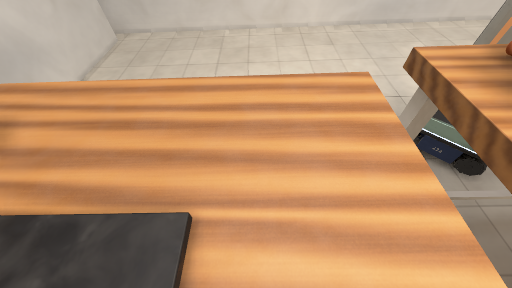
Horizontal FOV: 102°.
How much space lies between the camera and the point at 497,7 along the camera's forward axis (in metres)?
2.408

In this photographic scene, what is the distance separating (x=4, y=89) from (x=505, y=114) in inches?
34.12

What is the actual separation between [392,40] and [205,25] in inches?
83.35

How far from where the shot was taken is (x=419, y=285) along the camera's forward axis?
0.593 feet

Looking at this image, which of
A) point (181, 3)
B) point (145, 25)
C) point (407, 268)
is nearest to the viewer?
point (407, 268)

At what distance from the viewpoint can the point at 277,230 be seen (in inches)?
8.43

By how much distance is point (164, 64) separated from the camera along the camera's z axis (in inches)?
82.07

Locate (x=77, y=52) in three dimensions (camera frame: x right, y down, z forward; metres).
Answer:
(-1.629, -0.835, 1.918)

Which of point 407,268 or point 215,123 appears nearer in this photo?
point 407,268

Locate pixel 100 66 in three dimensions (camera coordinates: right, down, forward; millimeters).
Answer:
(-1556, -775, 2103)

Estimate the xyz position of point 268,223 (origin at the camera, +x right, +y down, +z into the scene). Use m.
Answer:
(0.013, 0.083, 0.219)

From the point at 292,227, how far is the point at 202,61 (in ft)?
7.106

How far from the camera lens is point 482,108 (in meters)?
0.334

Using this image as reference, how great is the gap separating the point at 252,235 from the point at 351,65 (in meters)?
2.122

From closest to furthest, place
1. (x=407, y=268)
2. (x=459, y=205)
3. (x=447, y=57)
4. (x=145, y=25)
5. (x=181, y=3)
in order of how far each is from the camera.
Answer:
1. (x=407, y=268)
2. (x=447, y=57)
3. (x=459, y=205)
4. (x=181, y=3)
5. (x=145, y=25)

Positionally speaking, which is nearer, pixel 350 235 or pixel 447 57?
pixel 350 235

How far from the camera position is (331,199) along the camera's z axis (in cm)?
23.4

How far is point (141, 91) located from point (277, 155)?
27.9 centimetres

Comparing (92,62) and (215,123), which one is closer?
(215,123)

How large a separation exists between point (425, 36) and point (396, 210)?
2.934 meters

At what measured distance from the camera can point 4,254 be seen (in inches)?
7.54

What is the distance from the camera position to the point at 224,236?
0.212 meters

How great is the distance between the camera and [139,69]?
6.690 ft
